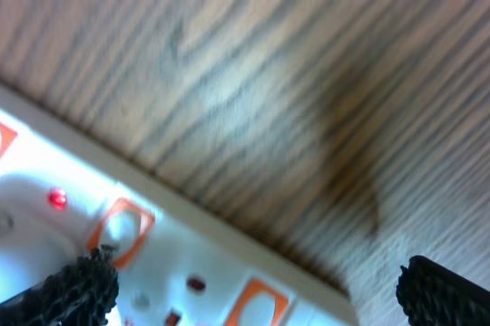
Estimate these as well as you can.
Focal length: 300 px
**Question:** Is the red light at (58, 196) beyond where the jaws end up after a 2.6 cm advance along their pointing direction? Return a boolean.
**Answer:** False

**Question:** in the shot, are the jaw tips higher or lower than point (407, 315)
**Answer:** The jaw tips are higher in the shot.

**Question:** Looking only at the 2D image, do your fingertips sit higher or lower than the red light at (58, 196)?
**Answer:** In the 2D image, the fingertips appear lower than the red light at (58, 196).

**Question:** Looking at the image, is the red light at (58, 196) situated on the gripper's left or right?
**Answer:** Left for the red light at (58, 196).

